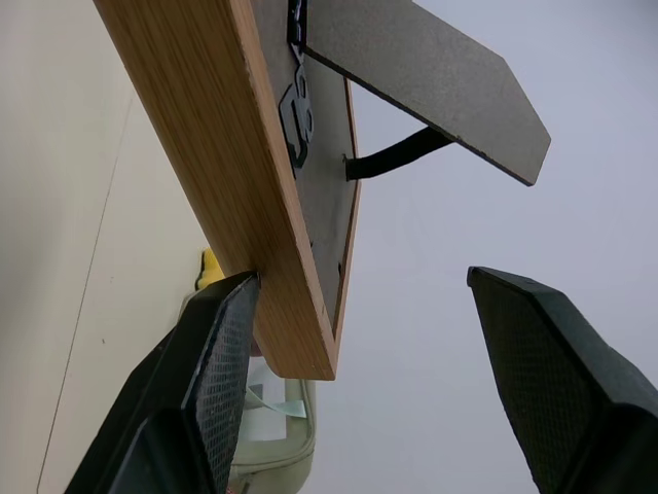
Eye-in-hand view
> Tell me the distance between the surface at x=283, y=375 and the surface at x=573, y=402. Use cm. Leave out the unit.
9.4
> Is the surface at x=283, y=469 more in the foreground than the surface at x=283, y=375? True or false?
false
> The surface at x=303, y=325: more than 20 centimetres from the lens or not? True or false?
false
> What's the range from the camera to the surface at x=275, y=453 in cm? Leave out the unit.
38.1
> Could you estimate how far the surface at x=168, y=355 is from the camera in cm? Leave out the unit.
6.5
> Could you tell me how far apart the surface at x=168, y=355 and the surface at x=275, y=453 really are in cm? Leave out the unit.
36.2
